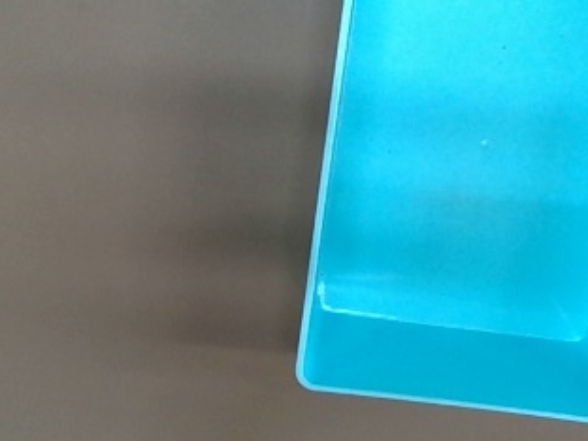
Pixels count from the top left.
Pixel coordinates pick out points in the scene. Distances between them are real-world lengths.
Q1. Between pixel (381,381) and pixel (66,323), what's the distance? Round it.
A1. About 0.27 meters.

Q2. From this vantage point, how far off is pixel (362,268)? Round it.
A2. Somewhere near 0.58 meters.

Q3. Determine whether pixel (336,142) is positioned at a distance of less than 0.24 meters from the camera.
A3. No

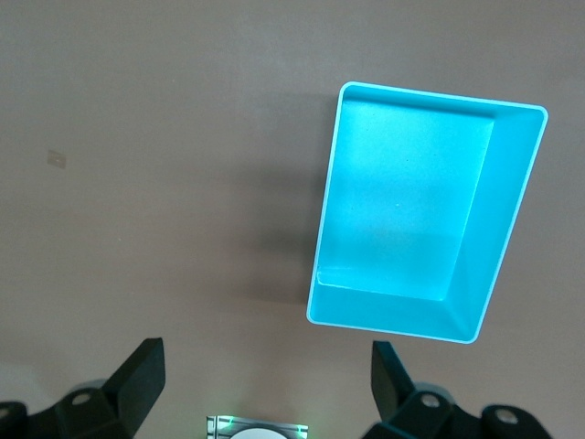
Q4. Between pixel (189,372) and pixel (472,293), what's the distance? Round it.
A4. About 0.51 meters.

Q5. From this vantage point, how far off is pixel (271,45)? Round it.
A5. Somewhere near 0.49 meters.

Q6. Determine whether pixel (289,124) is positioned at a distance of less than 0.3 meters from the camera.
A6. No

